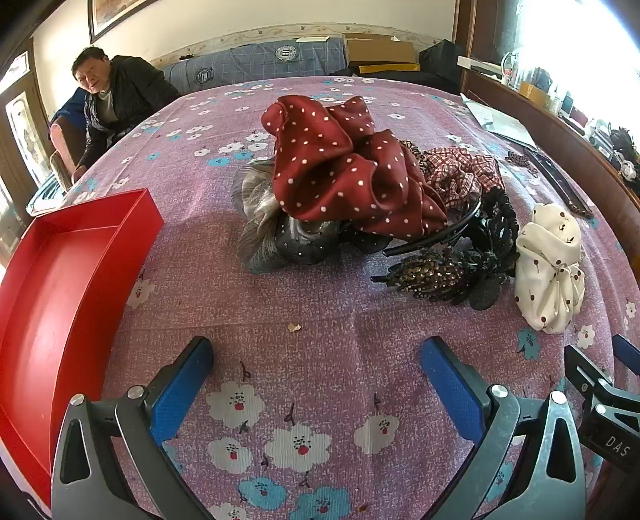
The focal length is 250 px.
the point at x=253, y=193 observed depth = 0.14 metres
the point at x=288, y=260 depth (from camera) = 0.13 metres
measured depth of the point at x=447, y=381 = 0.08 metres
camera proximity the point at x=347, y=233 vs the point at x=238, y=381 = The point at x=238, y=381
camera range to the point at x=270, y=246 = 0.13 metres
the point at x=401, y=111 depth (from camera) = 0.32 metres
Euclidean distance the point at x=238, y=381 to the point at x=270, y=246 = 0.07 metres
